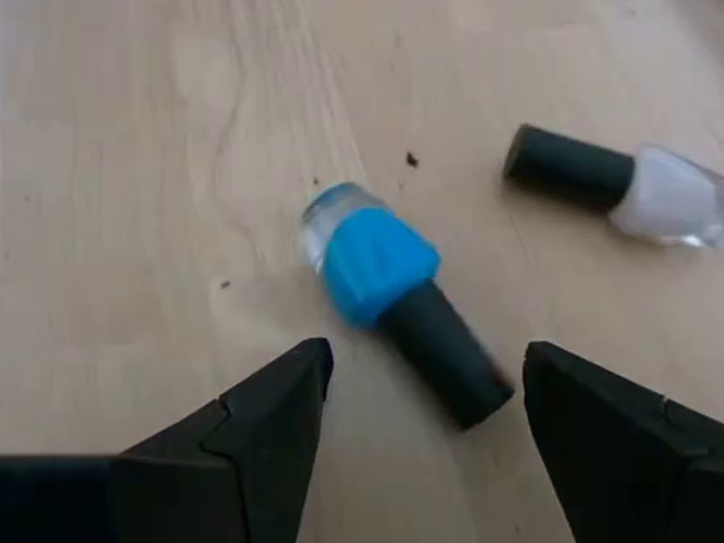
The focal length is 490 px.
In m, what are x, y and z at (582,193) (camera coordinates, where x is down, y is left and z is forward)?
(-0.021, -0.061, 0.132)

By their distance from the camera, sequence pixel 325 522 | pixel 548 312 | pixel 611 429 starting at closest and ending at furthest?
1. pixel 611 429
2. pixel 325 522
3. pixel 548 312

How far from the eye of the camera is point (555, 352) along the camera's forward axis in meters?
0.10

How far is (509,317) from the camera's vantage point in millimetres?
126

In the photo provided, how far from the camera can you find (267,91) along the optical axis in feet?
0.50

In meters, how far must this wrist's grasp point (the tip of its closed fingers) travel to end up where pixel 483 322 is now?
0.03

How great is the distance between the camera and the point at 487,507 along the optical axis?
4.16 inches

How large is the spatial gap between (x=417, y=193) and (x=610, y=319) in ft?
0.20

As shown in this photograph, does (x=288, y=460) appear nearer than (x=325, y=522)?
Yes

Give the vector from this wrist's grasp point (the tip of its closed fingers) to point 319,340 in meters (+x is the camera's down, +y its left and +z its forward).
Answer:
(-0.005, 0.022, -0.003)

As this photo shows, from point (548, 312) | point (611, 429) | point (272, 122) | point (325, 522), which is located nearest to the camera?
point (611, 429)

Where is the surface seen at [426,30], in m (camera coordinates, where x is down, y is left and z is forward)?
(-0.084, -0.022, 0.170)

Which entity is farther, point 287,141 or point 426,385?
point 287,141

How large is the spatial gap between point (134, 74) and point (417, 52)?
91 mm

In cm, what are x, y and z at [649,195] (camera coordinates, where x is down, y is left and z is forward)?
(-2.1, -7.8, 12.9)

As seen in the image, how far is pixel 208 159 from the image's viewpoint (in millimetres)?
140

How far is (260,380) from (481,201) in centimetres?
8.8

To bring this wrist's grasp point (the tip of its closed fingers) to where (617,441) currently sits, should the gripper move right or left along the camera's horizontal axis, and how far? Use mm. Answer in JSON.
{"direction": "right", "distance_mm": 24}

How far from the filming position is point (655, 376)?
12.1 centimetres

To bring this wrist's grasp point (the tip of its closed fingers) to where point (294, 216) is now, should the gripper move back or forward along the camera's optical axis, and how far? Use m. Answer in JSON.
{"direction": "forward", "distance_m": 0.025}

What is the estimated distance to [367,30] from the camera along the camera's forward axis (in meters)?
0.17

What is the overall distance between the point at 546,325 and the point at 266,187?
8.4cm

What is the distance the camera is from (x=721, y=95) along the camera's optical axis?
0.17 metres

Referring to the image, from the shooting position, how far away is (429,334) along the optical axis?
0.340ft

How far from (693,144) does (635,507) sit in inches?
5.42

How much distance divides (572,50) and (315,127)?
9.9 centimetres

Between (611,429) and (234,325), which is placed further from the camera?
(234,325)
